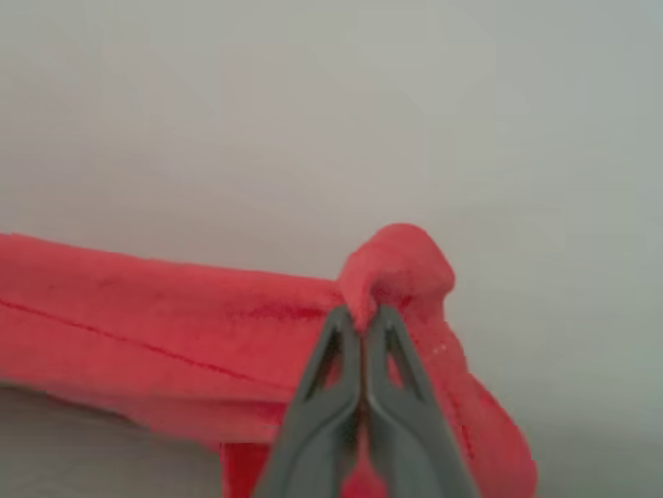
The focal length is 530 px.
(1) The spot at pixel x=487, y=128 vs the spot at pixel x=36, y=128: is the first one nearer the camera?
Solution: yes
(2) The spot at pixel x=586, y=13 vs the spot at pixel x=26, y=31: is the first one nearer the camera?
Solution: yes
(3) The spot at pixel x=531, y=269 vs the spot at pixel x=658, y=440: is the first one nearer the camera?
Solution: yes
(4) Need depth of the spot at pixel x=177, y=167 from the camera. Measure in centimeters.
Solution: ~32.9 cm
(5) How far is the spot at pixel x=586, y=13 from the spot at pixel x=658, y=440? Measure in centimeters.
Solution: ~30.7 cm
